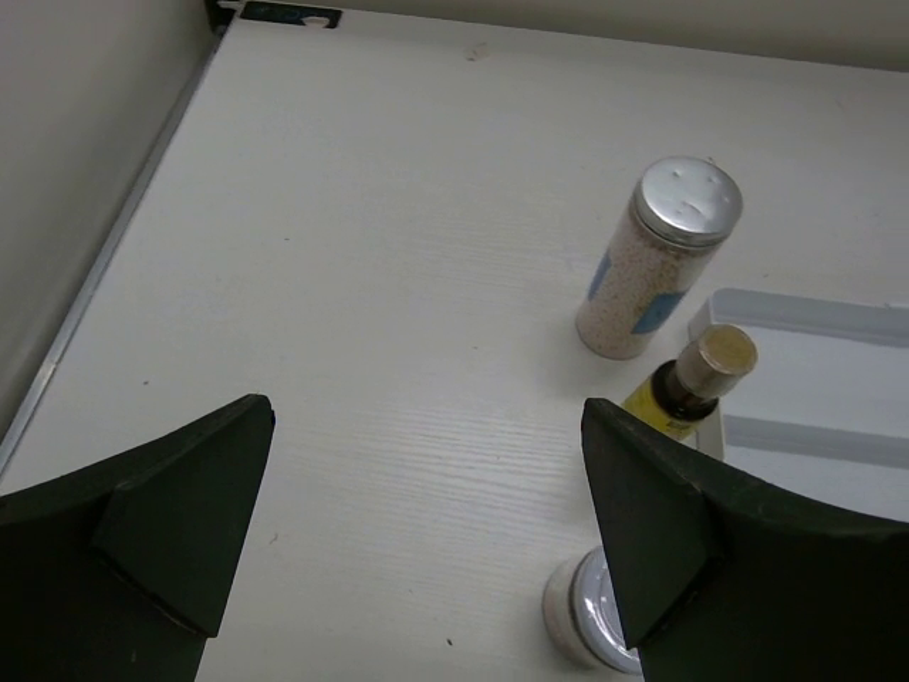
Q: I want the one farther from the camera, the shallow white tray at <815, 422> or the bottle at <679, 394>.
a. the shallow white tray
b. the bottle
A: a.
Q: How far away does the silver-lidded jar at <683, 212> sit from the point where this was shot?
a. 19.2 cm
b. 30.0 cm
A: b.
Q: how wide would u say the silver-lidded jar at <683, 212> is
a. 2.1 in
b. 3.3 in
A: a.
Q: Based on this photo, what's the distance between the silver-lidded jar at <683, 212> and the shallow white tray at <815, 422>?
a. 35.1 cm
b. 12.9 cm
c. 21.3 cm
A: c.
